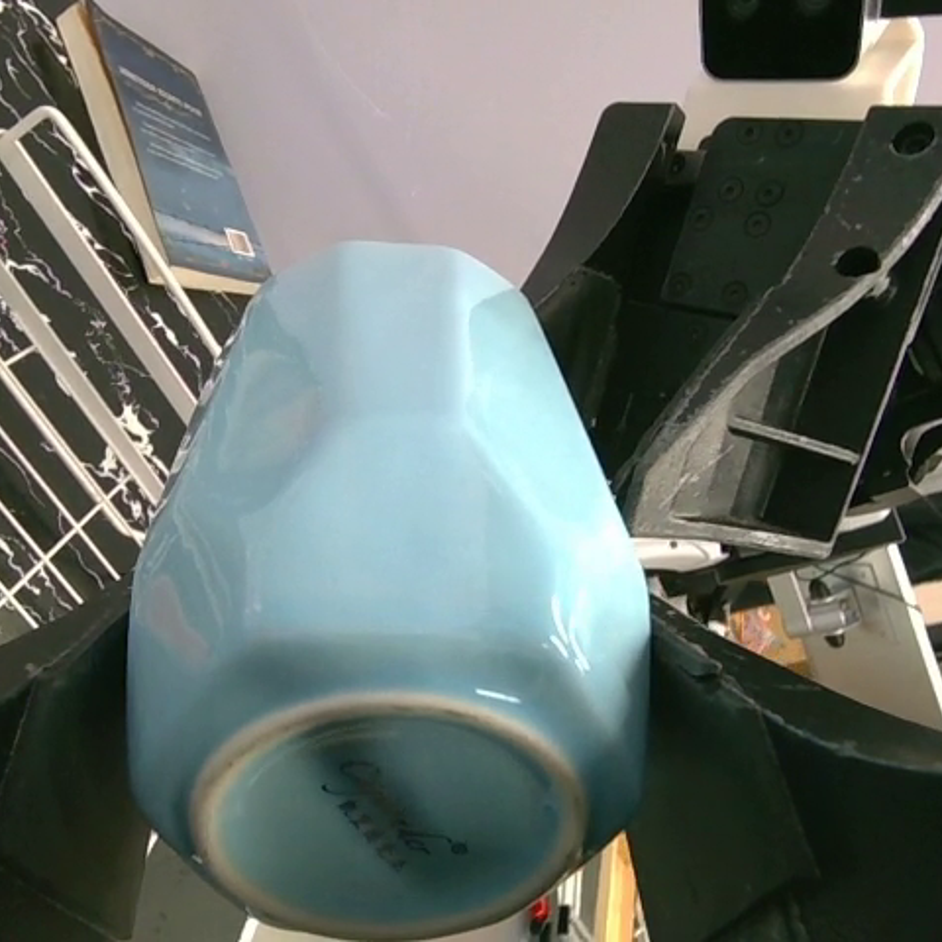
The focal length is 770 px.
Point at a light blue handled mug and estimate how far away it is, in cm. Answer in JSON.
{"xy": [387, 656], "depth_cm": 8.2}
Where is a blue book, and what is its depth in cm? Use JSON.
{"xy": [169, 165], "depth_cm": 59.0}
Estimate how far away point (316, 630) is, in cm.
8.2
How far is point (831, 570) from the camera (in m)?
0.918
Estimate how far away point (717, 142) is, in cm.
19.8
